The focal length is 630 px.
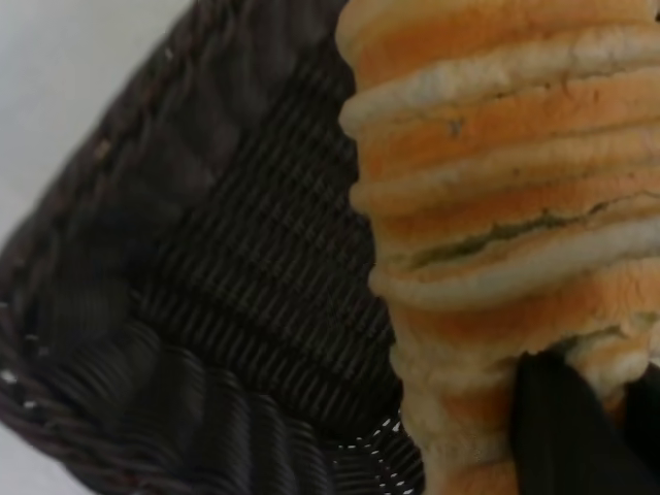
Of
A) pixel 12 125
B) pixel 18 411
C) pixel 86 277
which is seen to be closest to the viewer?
pixel 18 411

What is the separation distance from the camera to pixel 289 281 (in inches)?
11.33

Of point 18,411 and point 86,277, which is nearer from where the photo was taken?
point 18,411

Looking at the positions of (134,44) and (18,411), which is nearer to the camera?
(18,411)

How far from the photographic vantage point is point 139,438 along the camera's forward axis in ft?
0.668

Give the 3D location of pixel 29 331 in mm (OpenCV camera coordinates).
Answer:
(-94, 23, 195)

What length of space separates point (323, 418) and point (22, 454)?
131mm

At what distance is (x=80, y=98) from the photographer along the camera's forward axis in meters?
0.277

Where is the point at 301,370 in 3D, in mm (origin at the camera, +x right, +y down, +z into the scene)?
(-16, 54, 293)

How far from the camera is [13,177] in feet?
0.891

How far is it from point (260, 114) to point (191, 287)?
3.28 inches

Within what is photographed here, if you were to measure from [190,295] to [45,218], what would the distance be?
9.7cm

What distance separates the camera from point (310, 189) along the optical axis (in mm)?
290

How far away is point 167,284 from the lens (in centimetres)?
27.8

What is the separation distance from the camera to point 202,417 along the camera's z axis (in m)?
0.250

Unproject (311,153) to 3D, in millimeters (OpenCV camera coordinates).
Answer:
(-12, -47, 290)

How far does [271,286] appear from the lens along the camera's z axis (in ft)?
0.938

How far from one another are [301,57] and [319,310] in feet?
0.381

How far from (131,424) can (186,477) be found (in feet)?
0.083

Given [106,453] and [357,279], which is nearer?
[106,453]

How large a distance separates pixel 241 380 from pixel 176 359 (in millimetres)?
31

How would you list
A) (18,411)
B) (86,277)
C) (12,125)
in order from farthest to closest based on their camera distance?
1. (12,125)
2. (86,277)
3. (18,411)

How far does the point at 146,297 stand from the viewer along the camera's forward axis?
27.7 cm
